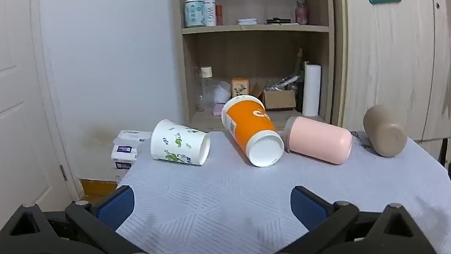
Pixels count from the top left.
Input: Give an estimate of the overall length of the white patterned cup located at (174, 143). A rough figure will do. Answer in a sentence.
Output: Based on the photo, the length of the white patterned cup located at (174, 143) is estimated at 10 cm.
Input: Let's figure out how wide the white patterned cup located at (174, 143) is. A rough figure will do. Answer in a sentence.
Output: Measured across, the white patterned cup located at (174, 143) comes to 6 cm.
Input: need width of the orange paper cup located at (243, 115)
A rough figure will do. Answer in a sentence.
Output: To fit around the orange paper cup located at (243, 115), the fingers should spread 7 cm.
